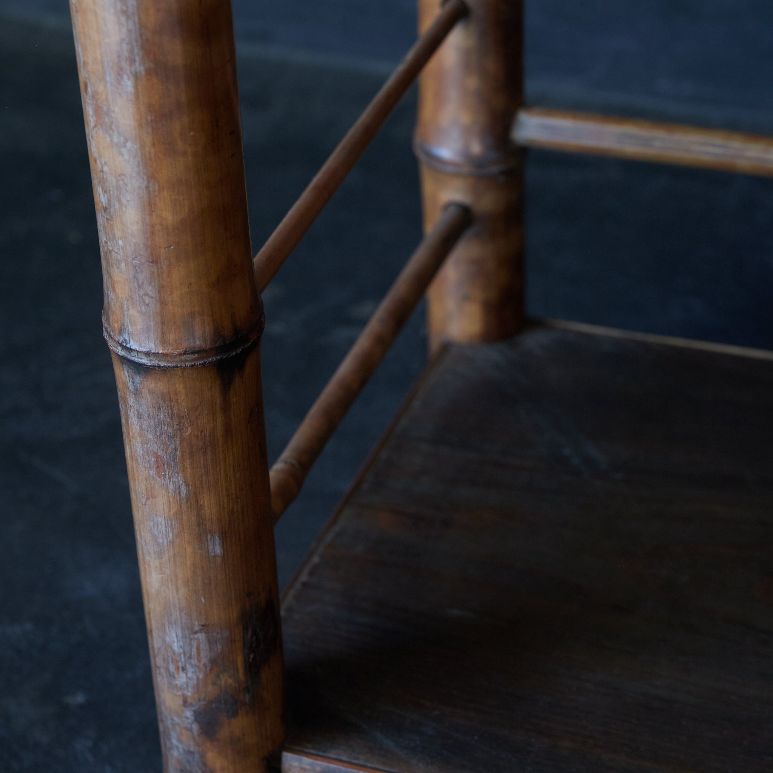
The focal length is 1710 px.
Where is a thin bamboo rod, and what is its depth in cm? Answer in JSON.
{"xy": [363, 356], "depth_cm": 53.6}
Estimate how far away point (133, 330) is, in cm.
39.7
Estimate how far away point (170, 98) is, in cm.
37.4
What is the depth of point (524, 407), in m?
0.601
